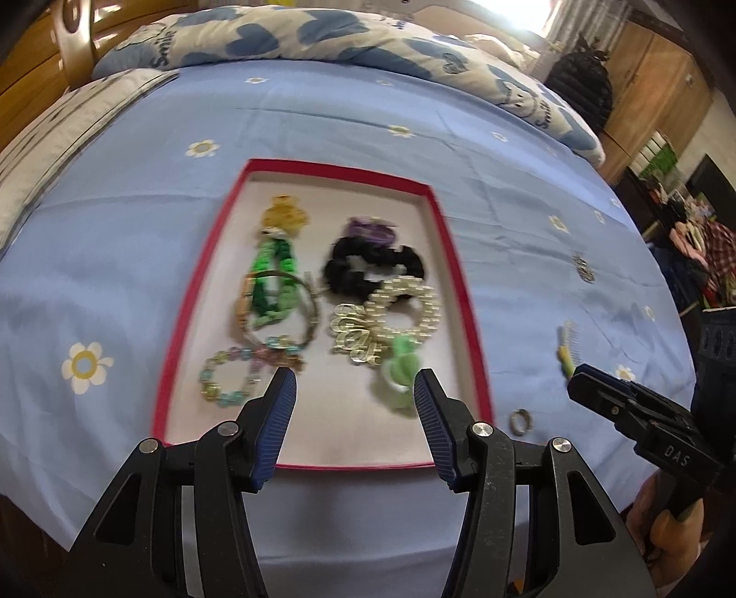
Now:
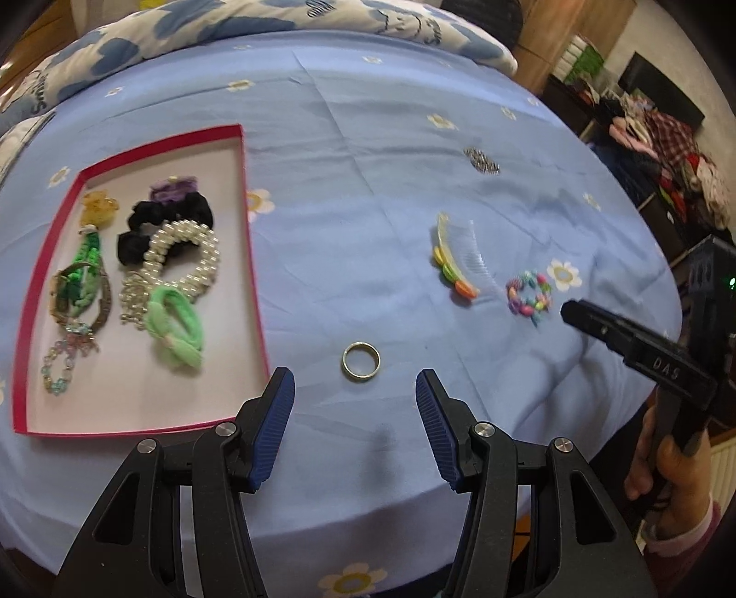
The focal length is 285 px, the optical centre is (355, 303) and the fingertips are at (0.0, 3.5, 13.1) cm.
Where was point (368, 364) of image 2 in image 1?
[523, 424]
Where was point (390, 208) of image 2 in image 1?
[534, 304]
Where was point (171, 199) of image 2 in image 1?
[385, 244]
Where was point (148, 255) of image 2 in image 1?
[376, 298]
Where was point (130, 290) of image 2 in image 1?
[345, 323]
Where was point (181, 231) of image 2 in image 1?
[413, 287]
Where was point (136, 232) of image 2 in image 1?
[347, 263]
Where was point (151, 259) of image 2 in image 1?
[380, 302]
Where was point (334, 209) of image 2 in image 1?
[503, 296]
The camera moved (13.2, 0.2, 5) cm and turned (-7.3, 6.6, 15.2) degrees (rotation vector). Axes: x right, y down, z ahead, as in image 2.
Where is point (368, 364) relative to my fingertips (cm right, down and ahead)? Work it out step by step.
Match in image 1: (523, 424)
Lens distortion: too large to triangulate
Estimated depth ~ 17.3 cm
Right of the camera = (x - centre x) * depth / focal length = (368 - 355) * 17.3 / 285 = 0.8 cm
Down from the camera = (y - centre y) * depth / focal length = (364 - 303) * 17.3 / 285 = 3.7 cm
Offset = (right, down, depth) - fingertips = (0.8, 3.7, 17.3) - (0.0, 3.5, 13.1) = (0.8, 0.2, 4.2) cm
Between the fingers? no
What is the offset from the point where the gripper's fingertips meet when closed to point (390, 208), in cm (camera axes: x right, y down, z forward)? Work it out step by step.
Match in image 1: (534, 304)
Lens distortion: too large to triangulate
Estimated depth ~ 24.8 cm
Right of the camera ~ 3.2 cm
Down from the camera ~ -8.7 cm
Offset = (right, down, depth) - fingertips = (3.2, -8.7, 24.8) - (0.0, 3.5, 13.1) = (3.2, -12.2, 11.7) cm
Between the fingers? no
